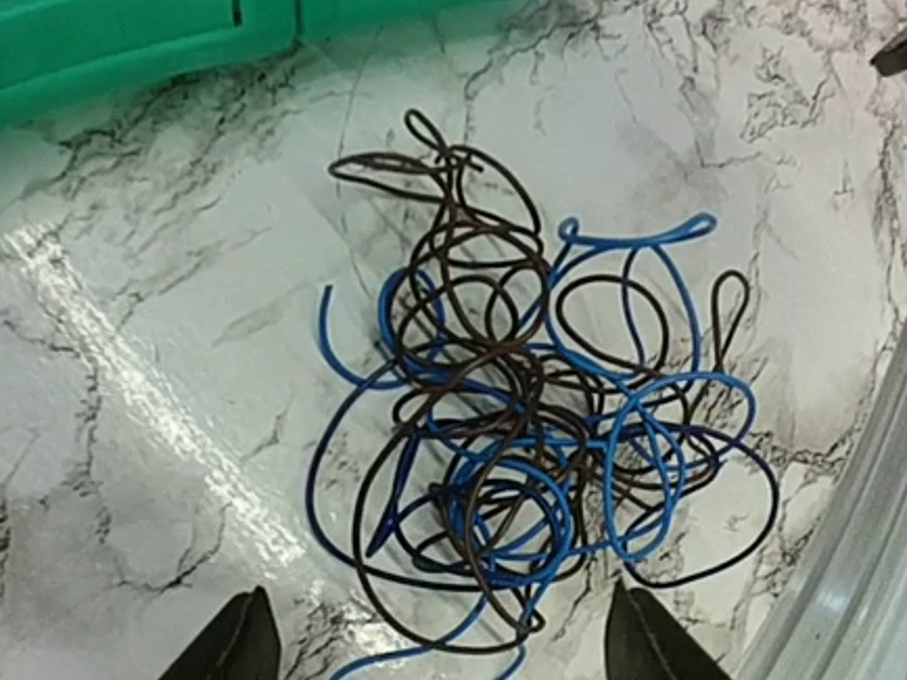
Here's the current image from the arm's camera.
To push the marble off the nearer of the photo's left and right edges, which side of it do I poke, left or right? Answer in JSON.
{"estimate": "right"}
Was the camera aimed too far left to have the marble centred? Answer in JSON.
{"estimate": "no"}
